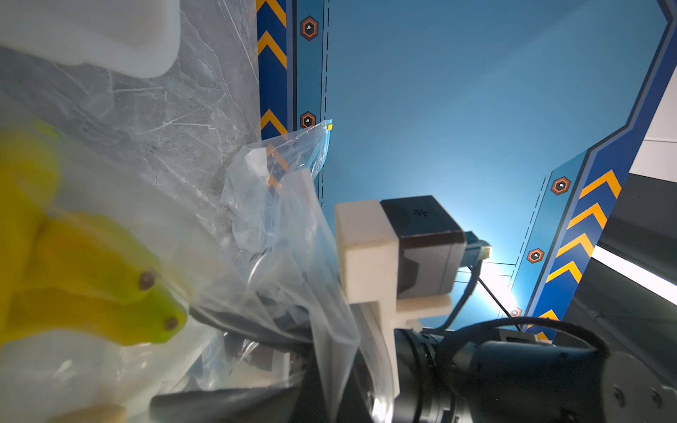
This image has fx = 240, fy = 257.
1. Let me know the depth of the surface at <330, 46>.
roughly 22.7 inches
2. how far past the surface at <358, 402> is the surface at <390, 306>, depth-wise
roughly 1.7 inches
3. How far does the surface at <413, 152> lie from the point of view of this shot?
roughly 25.0 inches
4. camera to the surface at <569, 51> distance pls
roughly 21.3 inches
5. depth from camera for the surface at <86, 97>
roughly 7.8 inches
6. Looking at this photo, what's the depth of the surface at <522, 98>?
roughly 22.6 inches
